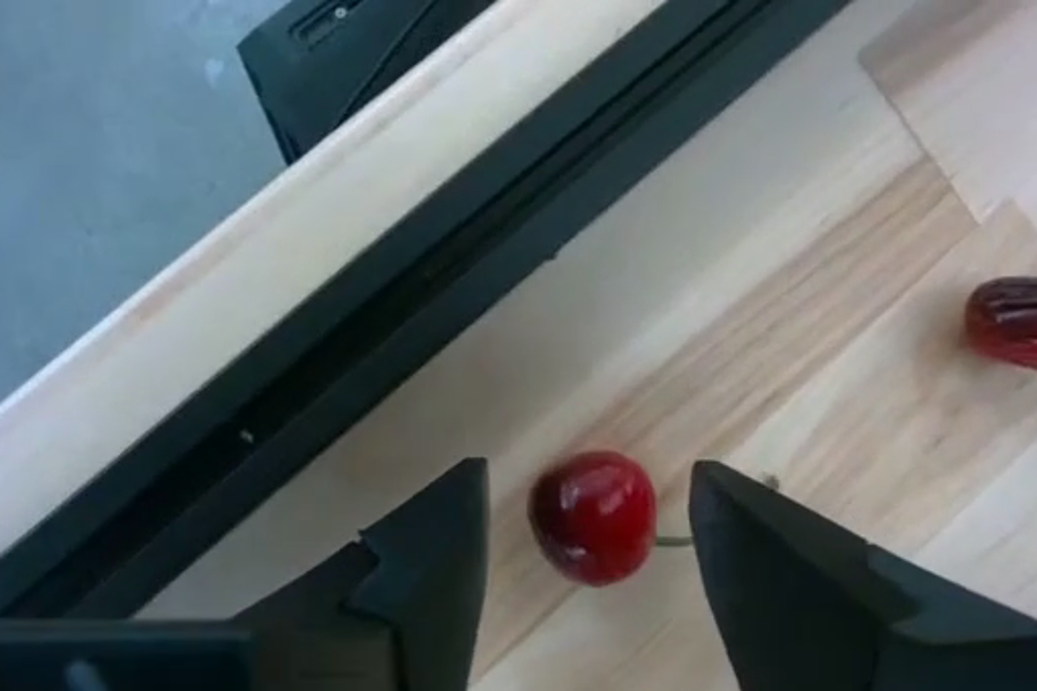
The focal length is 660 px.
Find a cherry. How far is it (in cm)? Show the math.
Position in the image: (592, 515)
Opposite edges: (592, 452), (592, 586)
Size in pixels = 586 - 452 = 134 px
Physical size ~ 2.4 cm
Depth = focal length * physical size / size in pixels = 660 * 2.4 / 134 = 11.8 cm
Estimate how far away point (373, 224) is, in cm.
12.4
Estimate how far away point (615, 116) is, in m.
0.113
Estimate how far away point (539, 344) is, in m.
0.129
